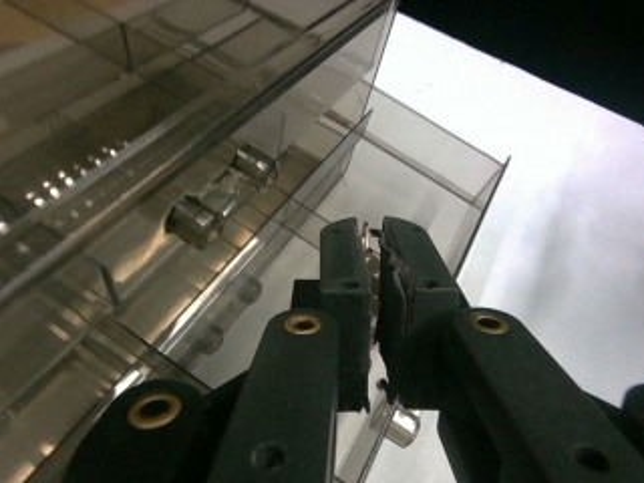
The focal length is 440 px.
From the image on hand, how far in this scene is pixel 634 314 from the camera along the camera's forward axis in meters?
0.230

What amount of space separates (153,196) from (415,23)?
0.351m

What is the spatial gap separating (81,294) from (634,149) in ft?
1.242

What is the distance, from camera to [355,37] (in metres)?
0.151

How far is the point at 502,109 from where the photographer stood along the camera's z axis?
32.2 cm

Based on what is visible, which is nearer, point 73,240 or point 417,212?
point 73,240

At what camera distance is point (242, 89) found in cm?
11.5

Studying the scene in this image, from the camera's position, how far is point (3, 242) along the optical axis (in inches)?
3.05

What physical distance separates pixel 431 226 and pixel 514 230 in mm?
51

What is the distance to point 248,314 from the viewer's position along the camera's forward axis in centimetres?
19.0

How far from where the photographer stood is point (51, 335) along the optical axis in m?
0.091

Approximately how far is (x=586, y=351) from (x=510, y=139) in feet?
0.505

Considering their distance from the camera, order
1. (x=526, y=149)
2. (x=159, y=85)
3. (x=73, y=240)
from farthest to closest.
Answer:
(x=526, y=149) → (x=159, y=85) → (x=73, y=240)

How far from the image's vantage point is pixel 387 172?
0.847ft

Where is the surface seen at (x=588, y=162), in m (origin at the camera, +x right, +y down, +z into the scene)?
(0.189, -0.056, 0.305)

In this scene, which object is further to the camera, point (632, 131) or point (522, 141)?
point (632, 131)

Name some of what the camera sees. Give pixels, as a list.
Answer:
- smoky clear drawer box [105, 131]

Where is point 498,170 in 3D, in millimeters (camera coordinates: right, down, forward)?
(76, -31, 187)
